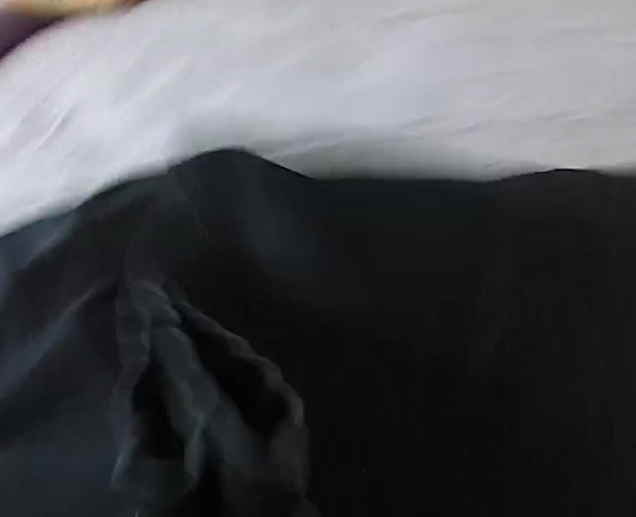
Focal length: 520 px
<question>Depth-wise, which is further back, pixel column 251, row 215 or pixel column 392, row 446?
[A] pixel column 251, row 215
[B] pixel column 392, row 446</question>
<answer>A</answer>
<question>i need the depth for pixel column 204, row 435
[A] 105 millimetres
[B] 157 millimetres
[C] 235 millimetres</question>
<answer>A</answer>
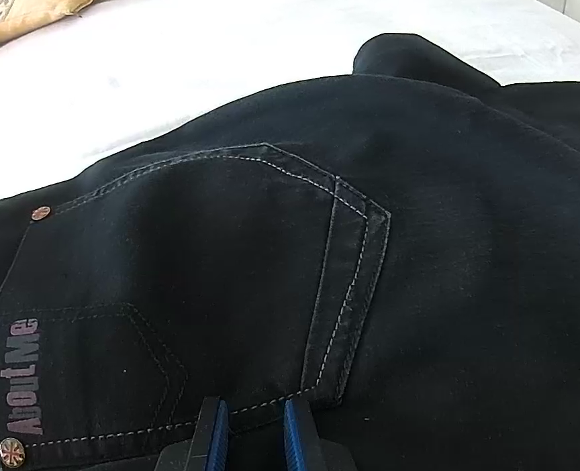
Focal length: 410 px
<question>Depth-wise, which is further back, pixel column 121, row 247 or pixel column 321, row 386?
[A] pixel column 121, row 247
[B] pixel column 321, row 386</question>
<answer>A</answer>
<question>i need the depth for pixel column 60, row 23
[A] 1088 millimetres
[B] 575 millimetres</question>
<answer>B</answer>
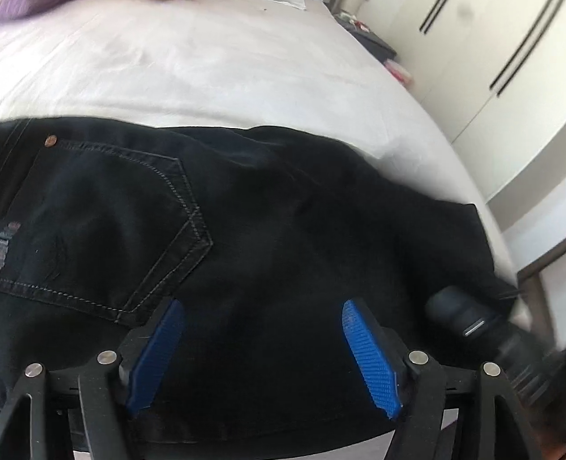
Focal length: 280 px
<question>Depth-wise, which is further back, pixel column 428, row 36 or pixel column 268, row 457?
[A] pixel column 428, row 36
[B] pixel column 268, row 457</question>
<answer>A</answer>
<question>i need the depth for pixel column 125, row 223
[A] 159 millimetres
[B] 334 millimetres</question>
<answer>A</answer>
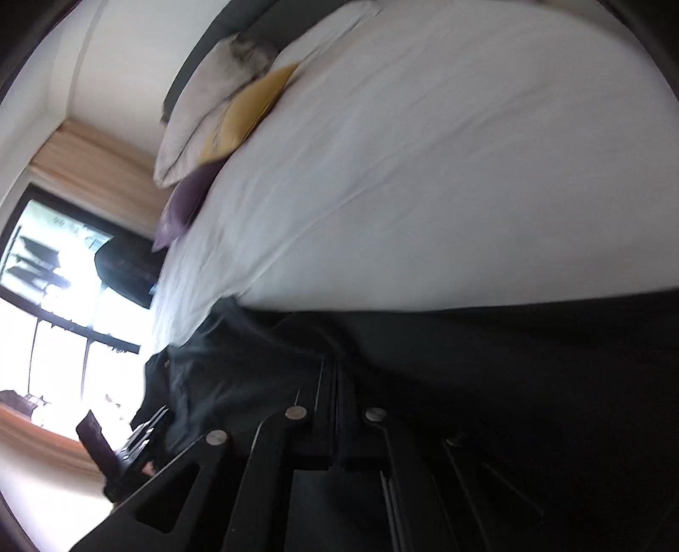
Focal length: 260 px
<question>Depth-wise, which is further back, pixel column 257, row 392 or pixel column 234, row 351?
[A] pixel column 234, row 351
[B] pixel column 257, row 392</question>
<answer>A</answer>
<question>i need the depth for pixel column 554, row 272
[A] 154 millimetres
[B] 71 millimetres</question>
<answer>B</answer>
